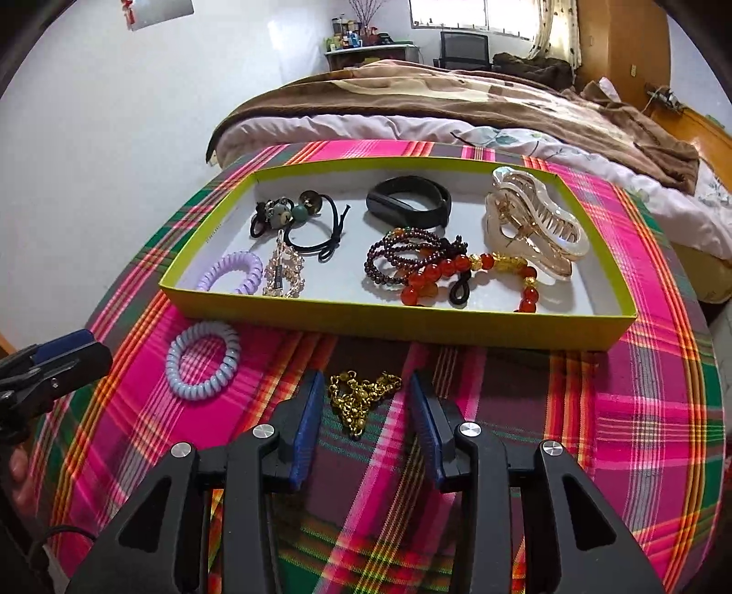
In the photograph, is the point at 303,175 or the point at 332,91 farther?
the point at 332,91

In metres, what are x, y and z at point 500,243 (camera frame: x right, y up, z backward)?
(0.088, 0.041, -0.163)

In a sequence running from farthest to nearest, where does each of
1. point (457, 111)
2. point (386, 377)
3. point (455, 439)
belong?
1. point (457, 111)
2. point (386, 377)
3. point (455, 439)

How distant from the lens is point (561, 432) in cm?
9.9

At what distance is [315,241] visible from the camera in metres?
0.20

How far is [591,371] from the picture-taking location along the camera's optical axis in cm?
11.3

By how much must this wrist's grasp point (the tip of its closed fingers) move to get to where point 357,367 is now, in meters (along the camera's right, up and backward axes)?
(-0.004, 0.007, -0.007)

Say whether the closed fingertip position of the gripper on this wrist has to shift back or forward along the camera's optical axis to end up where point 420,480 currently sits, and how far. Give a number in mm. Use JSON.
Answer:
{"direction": "back", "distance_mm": 30}

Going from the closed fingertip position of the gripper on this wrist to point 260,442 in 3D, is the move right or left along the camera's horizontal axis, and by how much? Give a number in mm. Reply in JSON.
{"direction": "left", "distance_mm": 31}

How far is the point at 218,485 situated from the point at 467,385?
0.11m

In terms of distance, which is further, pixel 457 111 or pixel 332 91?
pixel 332 91

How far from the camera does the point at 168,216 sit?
1106 mm

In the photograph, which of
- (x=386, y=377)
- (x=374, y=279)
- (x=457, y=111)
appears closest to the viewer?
(x=386, y=377)

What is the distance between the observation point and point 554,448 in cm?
6.3

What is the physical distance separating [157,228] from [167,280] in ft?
4.31

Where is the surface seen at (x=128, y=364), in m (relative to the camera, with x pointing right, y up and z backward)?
(-0.175, -0.043, -0.151)

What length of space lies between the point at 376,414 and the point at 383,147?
0.31m

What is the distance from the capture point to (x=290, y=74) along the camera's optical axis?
1.49m

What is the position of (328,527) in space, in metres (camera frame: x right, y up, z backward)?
(-0.015, -0.092, -0.090)

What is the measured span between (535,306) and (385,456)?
0.11 meters

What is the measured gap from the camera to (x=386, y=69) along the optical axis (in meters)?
0.85

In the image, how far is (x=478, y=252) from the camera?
0.561ft

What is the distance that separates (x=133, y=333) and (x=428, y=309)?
22.1 cm

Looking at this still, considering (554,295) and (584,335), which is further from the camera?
(554,295)

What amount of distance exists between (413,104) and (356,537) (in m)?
0.78

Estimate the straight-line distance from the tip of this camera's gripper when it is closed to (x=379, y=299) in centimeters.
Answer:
5.0

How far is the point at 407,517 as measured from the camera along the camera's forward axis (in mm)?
90
